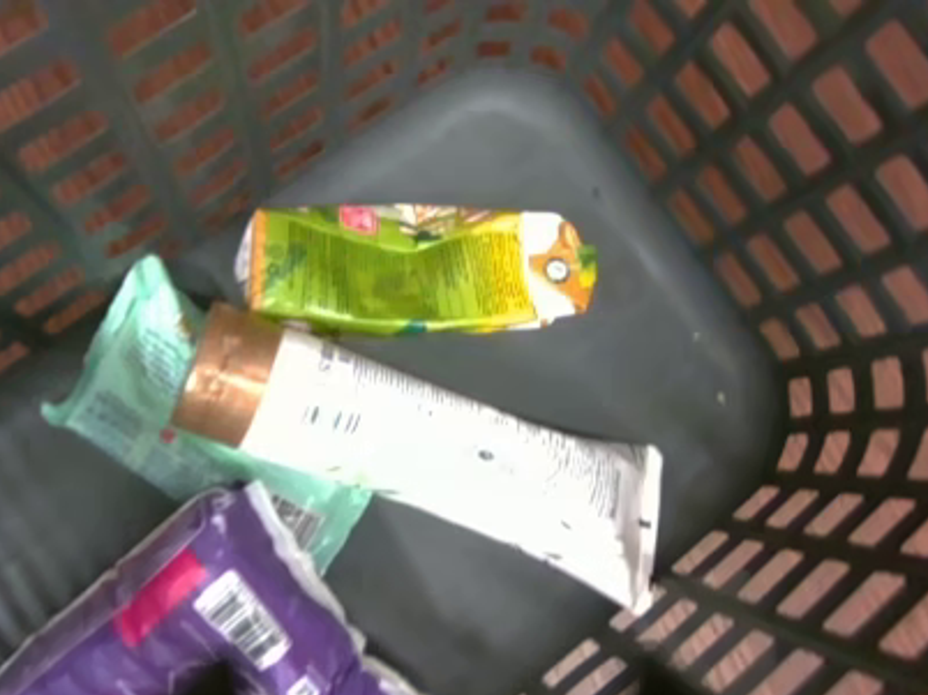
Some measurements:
Operator: With 12 o'clock as straight ahead, which is closer to the direction of the barcode label at pixel (225, 603) for a viewer at the camera looking where it looks: 3 o'clock or 9 o'clock?
Robot: 9 o'clock
Operator: Should the camera pan right to bring the barcode label at pixel (225, 603) to the centre of the shot?
Robot: no
Operator: Which side of the pale green plastic wipes pack at pixel (118, 407) would you tap to send it toward the middle of the picture, left or right?
Robot: left
